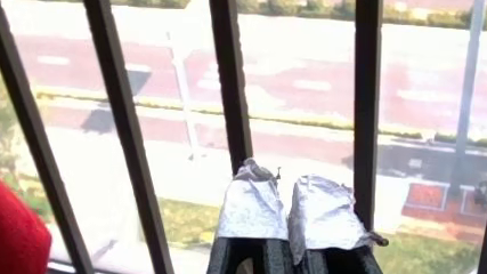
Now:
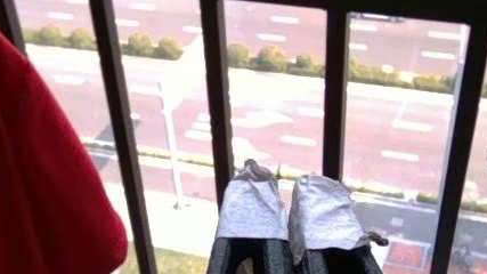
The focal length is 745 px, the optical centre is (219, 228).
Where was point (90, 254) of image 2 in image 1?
moved
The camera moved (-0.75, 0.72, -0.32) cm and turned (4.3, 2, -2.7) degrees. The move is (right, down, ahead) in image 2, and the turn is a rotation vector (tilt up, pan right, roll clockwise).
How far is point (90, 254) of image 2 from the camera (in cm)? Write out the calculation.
Same point in image 1: it moved, so can't triangulate
Depth by eye ≈ 45.8 cm
